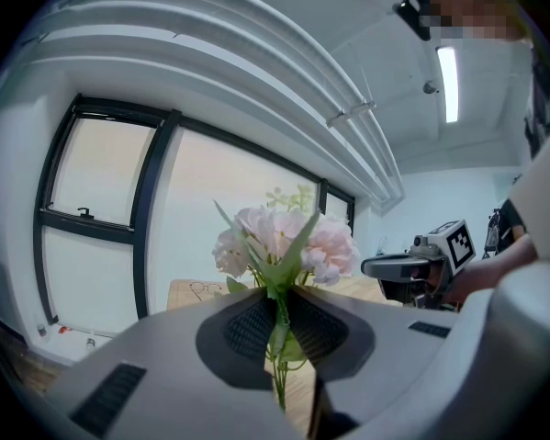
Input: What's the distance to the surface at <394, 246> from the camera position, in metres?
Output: 2.30 m
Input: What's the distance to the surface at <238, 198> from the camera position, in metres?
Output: 1.11 m
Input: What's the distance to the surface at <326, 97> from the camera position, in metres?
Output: 0.72 m
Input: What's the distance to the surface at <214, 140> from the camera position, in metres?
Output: 0.97 m
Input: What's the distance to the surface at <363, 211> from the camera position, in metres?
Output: 2.02 m
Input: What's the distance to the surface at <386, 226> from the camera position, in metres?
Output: 2.47 m
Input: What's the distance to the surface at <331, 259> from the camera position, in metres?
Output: 0.11 m
